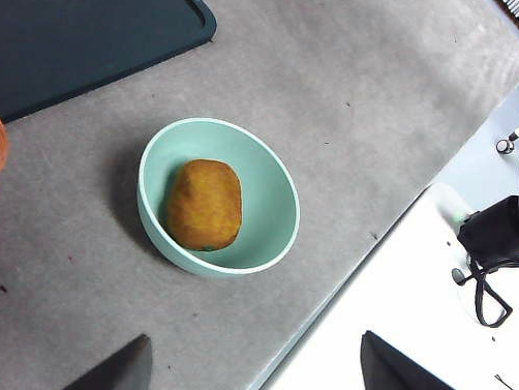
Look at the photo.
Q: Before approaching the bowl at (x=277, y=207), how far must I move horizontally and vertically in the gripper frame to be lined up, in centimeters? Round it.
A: In the tool frame, pointing the fingers straight at the bowl at (x=277, y=207) calls for a shift of 1 centimeter right and 4 centimeters down.
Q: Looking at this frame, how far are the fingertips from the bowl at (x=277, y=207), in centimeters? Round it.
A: 25 centimeters, roughly.
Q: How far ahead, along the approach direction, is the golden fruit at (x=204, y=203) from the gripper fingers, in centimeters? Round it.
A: 21 centimeters in the pointing direction.
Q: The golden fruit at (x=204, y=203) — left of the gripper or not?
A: yep
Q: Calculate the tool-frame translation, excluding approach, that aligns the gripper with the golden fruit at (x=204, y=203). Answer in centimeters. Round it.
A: Move the gripper 4 centimeters left and 2 centimeters down.
